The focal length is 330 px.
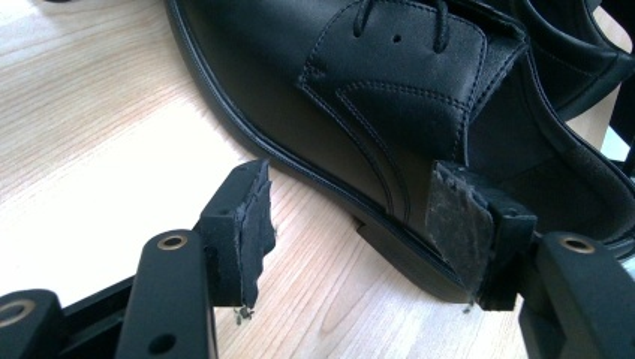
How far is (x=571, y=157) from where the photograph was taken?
0.154 metres

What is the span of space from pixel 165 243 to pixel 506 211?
0.076m

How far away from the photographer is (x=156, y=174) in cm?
16.5

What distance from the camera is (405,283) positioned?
0.192 meters

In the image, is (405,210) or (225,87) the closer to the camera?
(405,210)

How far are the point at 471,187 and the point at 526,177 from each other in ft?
0.360

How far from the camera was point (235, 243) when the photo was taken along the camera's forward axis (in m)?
0.073

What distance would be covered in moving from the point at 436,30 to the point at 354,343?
153mm

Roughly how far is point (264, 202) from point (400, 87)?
73 millimetres

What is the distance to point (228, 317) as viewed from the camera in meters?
0.154

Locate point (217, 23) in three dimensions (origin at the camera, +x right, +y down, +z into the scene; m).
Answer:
(-0.050, -0.078, 0.160)

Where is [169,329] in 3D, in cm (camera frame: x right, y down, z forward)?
(-2.2, 2.3, 4.9)

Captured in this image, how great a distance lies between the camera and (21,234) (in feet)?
0.453

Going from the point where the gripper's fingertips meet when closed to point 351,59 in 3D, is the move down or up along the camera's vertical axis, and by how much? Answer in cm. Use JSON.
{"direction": "up", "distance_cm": 5.2}

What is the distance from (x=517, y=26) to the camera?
11.7 cm

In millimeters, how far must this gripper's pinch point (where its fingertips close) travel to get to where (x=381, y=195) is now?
51

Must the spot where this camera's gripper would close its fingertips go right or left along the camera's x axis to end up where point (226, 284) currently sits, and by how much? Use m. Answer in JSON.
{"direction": "left", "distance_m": 0.031}

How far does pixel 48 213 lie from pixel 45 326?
0.120 metres

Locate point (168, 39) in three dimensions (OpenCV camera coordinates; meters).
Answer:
(-0.089, -0.084, 0.194)

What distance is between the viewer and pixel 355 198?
173 mm

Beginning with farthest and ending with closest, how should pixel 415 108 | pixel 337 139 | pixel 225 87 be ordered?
pixel 225 87
pixel 337 139
pixel 415 108

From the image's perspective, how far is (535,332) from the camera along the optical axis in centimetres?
6.6

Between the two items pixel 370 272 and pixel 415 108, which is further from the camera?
pixel 370 272

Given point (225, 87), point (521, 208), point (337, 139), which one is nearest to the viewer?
point (521, 208)

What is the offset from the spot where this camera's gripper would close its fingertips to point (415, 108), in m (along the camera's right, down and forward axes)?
(0.028, -0.030, 0.015)

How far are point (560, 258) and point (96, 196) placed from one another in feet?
0.579
